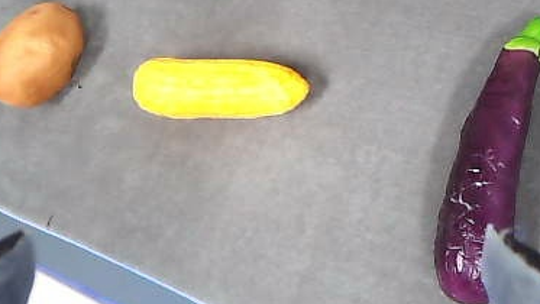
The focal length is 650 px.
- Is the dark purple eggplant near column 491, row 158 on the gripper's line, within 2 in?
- No.
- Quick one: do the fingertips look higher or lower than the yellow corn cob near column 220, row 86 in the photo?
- Lower.
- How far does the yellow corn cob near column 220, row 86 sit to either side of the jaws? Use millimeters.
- Left by 32 mm.
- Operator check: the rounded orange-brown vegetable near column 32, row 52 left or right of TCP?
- Left.
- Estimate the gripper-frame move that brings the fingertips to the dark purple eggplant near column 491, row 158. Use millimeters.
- Right by 121 mm, down by 76 mm and forward by 220 mm.
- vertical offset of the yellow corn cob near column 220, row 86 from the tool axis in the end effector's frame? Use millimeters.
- Down by 65 mm.
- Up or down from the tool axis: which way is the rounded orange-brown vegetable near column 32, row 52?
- Down.
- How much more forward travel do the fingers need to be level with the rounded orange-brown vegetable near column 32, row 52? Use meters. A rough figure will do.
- Around 0.39 m.
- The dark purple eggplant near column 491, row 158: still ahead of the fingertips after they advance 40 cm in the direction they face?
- No.
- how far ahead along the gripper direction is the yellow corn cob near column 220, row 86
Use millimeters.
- Around 316 mm.
